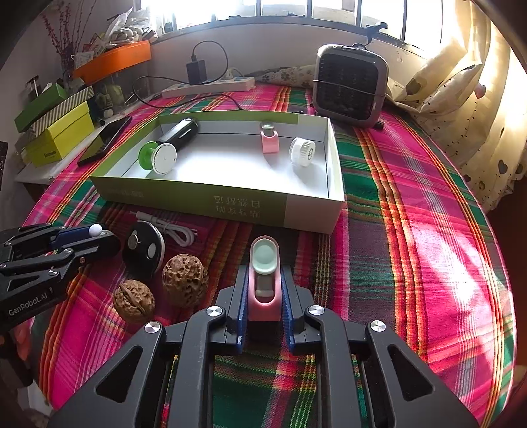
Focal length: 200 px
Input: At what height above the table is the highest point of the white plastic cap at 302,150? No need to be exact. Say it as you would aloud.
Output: twenty-nine millimetres
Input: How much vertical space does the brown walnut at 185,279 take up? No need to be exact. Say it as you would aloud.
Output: twenty-six millimetres
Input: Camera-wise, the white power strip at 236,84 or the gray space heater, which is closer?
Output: the gray space heater
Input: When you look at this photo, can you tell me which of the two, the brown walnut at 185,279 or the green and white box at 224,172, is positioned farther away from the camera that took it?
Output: the green and white box
